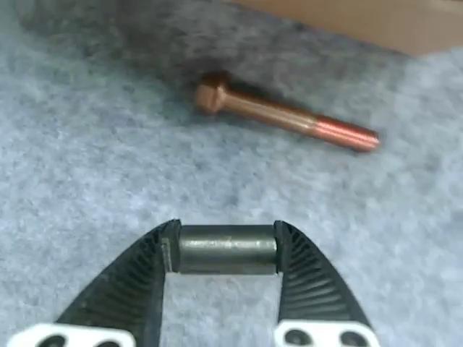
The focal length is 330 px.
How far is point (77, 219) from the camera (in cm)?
14.9
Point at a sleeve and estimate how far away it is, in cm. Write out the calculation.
Position in the image: (226, 251)
Edge pixels: (179, 249), (276, 249)
Size in the image = 276 − 179 = 97 px
True size ≈ 3.2 cm
Distance = focal length × true size ÷ size in the image = 330 × 3.2 ÷ 97 = 10.9 cm
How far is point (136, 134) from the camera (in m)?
0.140
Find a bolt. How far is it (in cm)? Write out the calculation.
Position in the image: (282, 119)
Edge pixels: (197, 87), (376, 133)
Size in the image = √((376 − 197)² + (133 − 87)²) = 185 px
True size ≈ 7.2 cm
Distance = focal length × true size ÷ size in the image = 330 × 7.2 ÷ 185 = 12.8 cm
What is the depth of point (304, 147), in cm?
13.6
